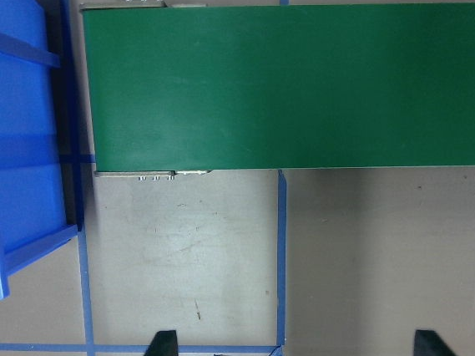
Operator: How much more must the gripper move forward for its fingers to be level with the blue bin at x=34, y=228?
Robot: Roughly 0.229 meters ahead of the tips.
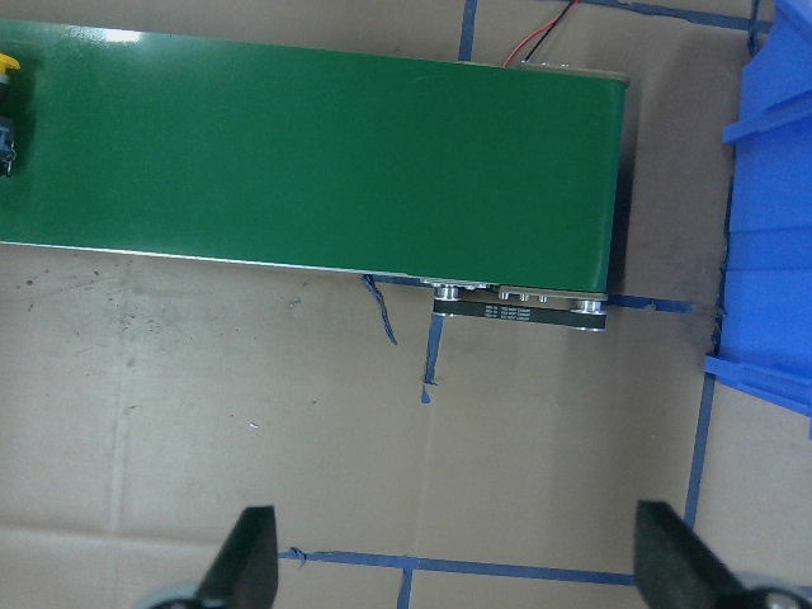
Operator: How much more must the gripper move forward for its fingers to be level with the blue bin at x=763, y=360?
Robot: Roughly 0.274 meters ahead of the tips.
